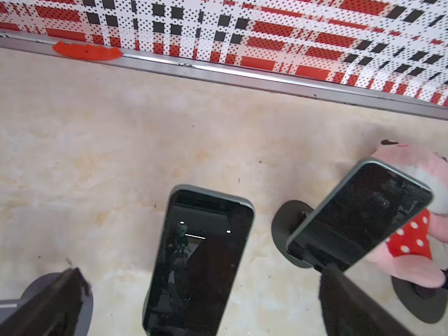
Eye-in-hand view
Question: From the camera's view, is it untrue that the phone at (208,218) is not to the left of the pink plush toy?
Answer: yes

Question: If the two objects were slid sideways until they lined up along the camera's line of sight, which would be blocked from view, the phone or the pink plush toy?
Answer: the pink plush toy

Question: Which direction, right or left, would the phone need to go to end up on the other side of the pink plush toy as seen by the camera?
Answer: right

Question: If the rule is 'grab the phone unless it is closer to the camera than the pink plush toy', should the phone be grabbed?
Answer: no

Question: Which way does the round matte grey stand at (293,212) travel if it's shoved inward, toward the photo's middle, left or right?
Answer: left

